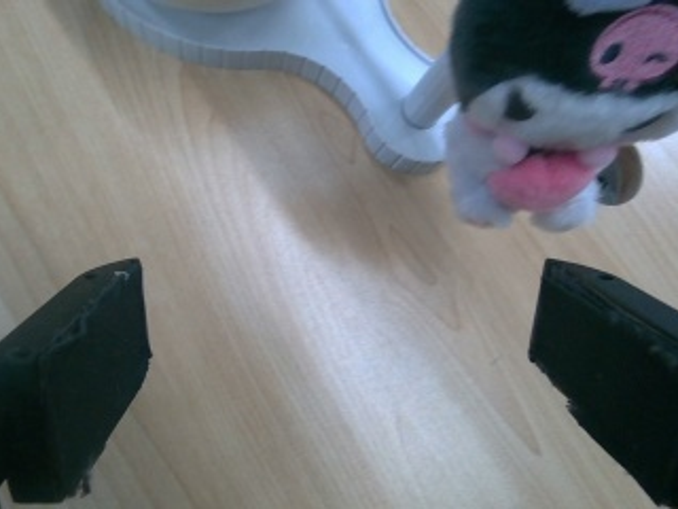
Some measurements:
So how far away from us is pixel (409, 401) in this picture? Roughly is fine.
223 mm.
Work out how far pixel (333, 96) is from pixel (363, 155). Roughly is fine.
36 mm.
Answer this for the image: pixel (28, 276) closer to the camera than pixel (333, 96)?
Yes.
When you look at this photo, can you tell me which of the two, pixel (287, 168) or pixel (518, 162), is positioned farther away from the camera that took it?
Pixel (287, 168).
